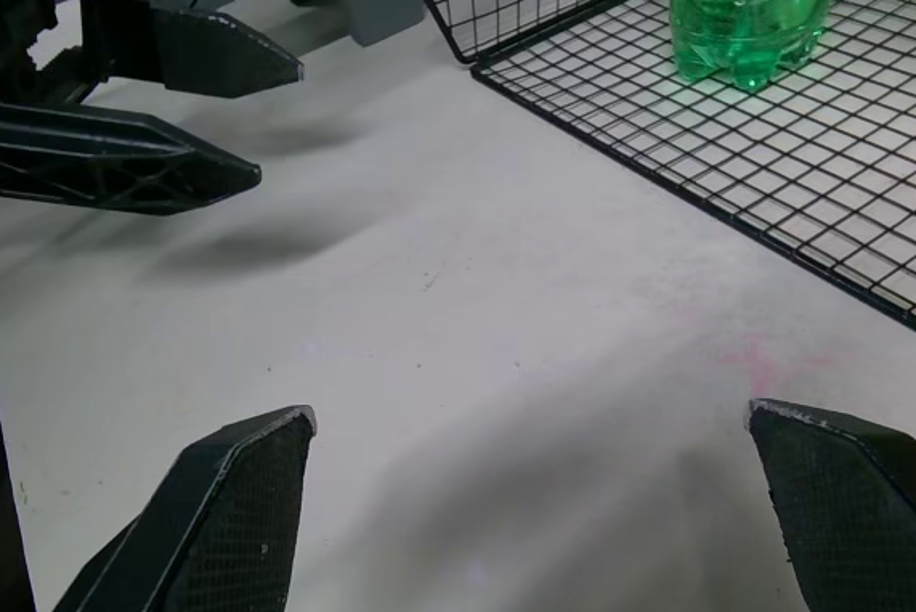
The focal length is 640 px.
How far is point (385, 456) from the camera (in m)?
0.168
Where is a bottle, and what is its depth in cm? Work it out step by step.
Position in the image: (745, 39)
Opposite edges: (674, 46), (814, 46)
Span in the image = 814 - 674 = 140 px
Physical span ≈ 5.3 cm
Distance = focal length * physical span / span in the image = 640 * 5.3 / 140 = 24.2 cm
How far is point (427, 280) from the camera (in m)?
0.212
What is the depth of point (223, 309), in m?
0.220
